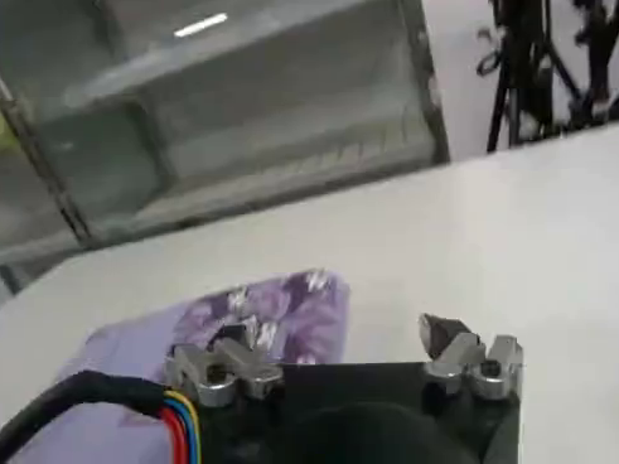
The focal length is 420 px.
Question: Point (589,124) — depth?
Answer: approximately 97.6 centimetres

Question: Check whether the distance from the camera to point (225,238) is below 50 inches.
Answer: yep

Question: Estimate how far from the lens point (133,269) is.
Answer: approximately 65.6 centimetres

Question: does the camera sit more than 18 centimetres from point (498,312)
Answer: yep

